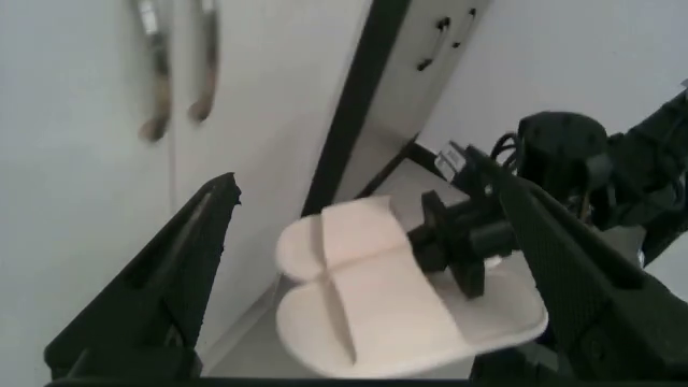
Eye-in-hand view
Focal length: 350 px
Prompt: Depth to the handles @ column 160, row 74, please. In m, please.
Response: 0.179 m.

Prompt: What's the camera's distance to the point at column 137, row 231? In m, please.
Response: 0.208 m.

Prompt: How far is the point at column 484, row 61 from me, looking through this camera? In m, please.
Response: 1.064 m.

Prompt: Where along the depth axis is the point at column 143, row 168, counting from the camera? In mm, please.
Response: 193 mm.

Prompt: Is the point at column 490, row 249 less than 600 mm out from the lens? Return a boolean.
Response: True

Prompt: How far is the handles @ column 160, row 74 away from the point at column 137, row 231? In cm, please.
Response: 9.3 cm.

